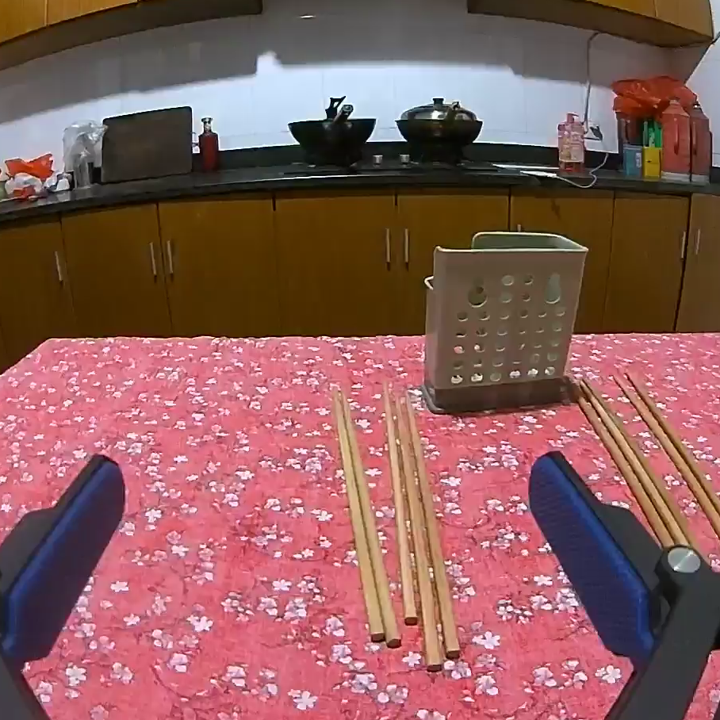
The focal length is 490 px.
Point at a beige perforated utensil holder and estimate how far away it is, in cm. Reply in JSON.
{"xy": [503, 315], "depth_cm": 38.7}
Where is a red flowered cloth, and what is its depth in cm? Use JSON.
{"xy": [172, 409], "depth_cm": 43.2}
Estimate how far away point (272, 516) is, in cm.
29.7
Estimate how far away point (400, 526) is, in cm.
28.1
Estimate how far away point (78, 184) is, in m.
1.908
